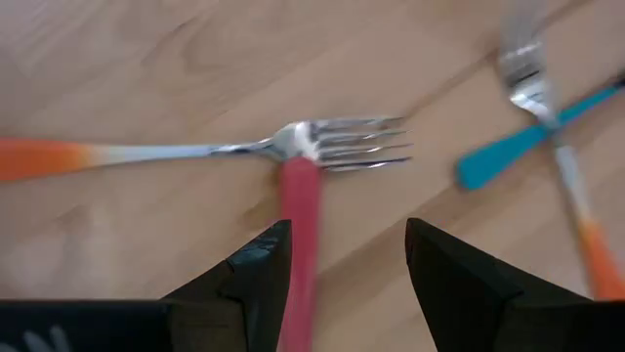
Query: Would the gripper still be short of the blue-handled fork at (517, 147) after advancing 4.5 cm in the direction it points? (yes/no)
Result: yes
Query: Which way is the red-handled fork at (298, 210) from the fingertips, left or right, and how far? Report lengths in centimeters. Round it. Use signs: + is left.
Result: 2
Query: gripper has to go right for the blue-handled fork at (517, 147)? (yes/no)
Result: yes
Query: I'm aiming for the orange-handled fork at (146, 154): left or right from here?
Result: left
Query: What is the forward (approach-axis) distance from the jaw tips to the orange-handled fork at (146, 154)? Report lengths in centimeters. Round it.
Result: 5
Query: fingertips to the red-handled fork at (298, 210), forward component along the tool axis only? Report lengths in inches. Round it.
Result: 2
